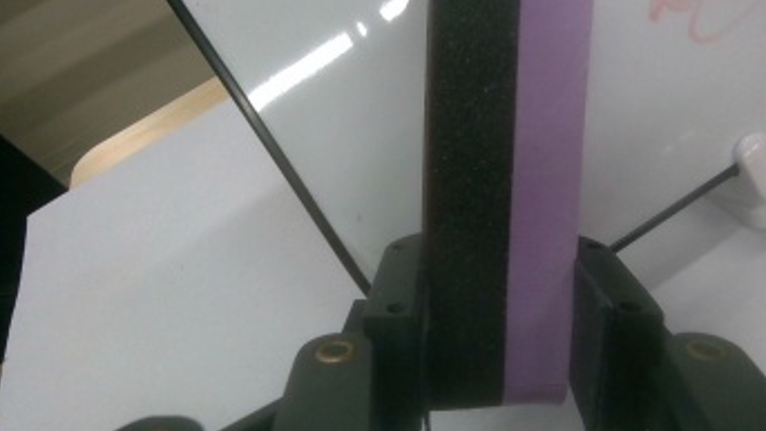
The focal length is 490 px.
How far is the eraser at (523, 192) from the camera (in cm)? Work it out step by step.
Actual size ~ 2.7 cm
Edges: (425, 191), (579, 194)
Size in pixels = sqrt((579 - 425)**2 + (194 - 191)**2) = 154 px
Distance from the camera = focal length * actual size / size in pixels = 490 * 2.7 / 154 = 8.6 cm
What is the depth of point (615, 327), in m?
0.07
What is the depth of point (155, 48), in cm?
112.9
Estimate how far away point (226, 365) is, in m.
0.21
